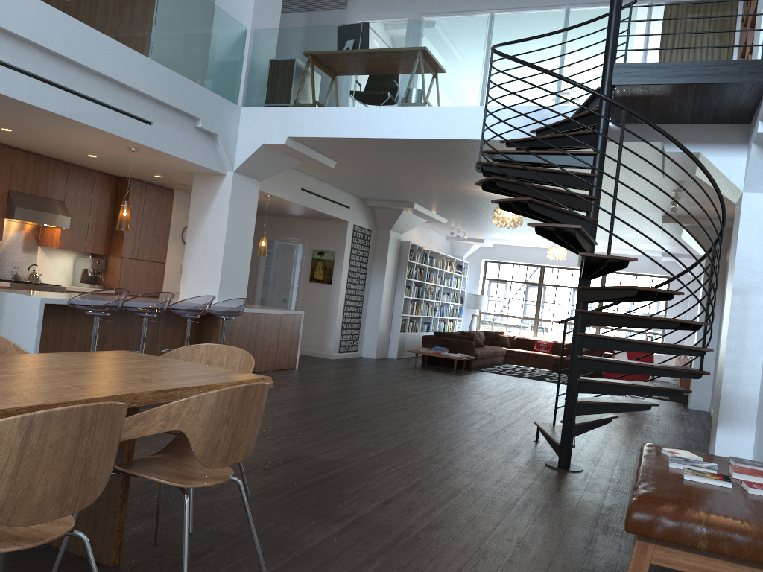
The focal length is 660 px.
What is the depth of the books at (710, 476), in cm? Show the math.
Edges: (683, 473), (732, 482)
True span ≈ 26.0 cm
Span in pixels = √((732 − 683)² + (482 − 473)²) = 50 px
Depth = focal length × true span / span in pixels = 660 × 26.0 / 50 = 343.2 cm
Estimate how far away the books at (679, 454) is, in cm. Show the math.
Edges: (661, 451), (701, 457)
True span ≈ 25.2 cm
Span in pixels = √((701 − 661)² + (457 − 451)²) = 40 px
Depth = focal length × true span / span in pixels = 660 × 25.2 / 40 = 415.8 cm
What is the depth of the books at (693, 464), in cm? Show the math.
Edges: (668, 461), (717, 468)
True span ≈ 27.7 cm
Span in pixels = √((717 − 668)² + (468 − 461)²) = 49 px
Depth = focal length × true span / span in pixels = 660 × 27.7 / 49 = 373.1 cm
